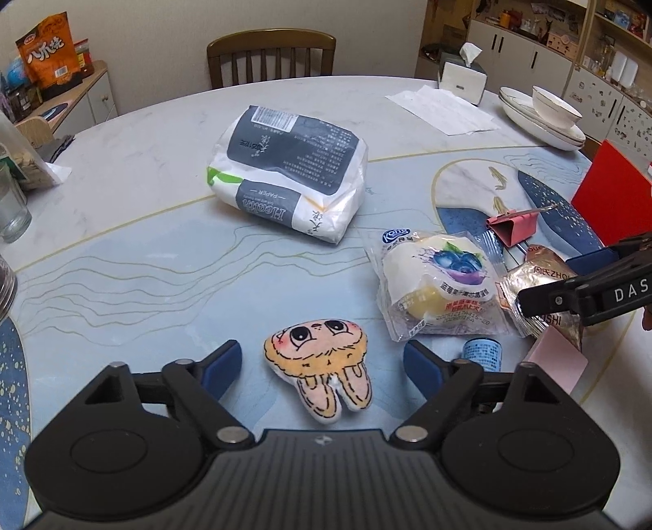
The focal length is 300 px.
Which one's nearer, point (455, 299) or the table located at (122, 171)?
point (455, 299)
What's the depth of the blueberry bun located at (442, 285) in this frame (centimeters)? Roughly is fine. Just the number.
15
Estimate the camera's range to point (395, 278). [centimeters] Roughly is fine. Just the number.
16
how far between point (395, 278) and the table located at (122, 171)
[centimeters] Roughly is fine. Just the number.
31
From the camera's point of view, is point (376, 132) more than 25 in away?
no
